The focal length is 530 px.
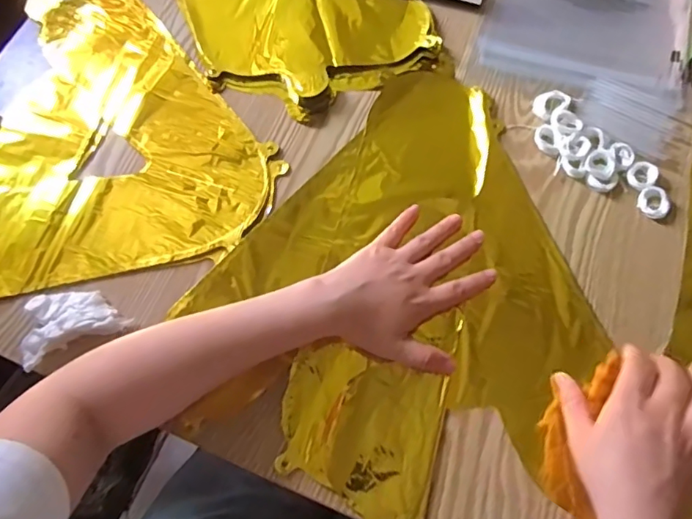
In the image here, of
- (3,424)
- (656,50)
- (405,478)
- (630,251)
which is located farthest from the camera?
(656,50)

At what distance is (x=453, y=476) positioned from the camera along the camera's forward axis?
0.428 metres

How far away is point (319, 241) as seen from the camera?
1.599 feet

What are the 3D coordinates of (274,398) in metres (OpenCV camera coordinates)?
(-0.059, 0.113, 0.447)

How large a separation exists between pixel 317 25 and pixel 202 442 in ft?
1.424

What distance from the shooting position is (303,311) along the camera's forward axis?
411 mm

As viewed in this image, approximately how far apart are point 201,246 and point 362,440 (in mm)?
218

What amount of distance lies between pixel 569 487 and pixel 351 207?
0.286 meters

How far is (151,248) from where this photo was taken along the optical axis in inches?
19.18

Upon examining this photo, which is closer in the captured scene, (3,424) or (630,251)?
(3,424)

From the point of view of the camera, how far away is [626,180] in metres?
0.502

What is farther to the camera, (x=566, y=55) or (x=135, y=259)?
(x=566, y=55)

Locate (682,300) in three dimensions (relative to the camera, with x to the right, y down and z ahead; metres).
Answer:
(0.285, 0.033, 0.466)

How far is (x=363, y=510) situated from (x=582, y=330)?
0.751 feet

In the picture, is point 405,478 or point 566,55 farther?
point 566,55

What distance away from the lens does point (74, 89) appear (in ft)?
1.788

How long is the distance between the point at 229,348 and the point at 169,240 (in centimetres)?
14.7

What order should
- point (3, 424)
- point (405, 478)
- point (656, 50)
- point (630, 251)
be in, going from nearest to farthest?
1. point (3, 424)
2. point (405, 478)
3. point (630, 251)
4. point (656, 50)

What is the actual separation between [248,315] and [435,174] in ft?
0.747

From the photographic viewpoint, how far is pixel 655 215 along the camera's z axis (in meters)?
0.491

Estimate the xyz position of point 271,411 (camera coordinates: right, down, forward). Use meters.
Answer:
(-0.061, 0.122, 0.444)

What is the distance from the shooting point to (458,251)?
0.471m

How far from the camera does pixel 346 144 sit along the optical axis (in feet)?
1.727
